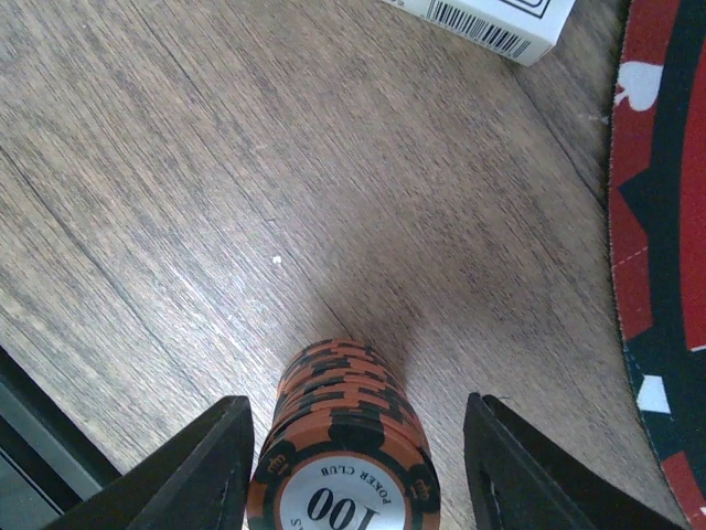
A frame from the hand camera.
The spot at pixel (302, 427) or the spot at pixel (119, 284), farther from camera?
Probably the spot at pixel (119, 284).

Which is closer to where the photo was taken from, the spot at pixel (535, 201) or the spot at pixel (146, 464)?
The spot at pixel (146, 464) is the nearer one.

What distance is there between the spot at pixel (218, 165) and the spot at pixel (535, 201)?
Around 9.8 cm, point to point.

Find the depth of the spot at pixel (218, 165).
The depth is 13.2 cm.

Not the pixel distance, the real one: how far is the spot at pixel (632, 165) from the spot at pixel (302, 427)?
It comes to 11.8 cm.

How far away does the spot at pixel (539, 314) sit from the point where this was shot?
The spot at pixel (539, 314) sits about 13.5 cm away.

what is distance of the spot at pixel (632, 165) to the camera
The camera is 12.6 cm from the spot at pixel (632, 165).

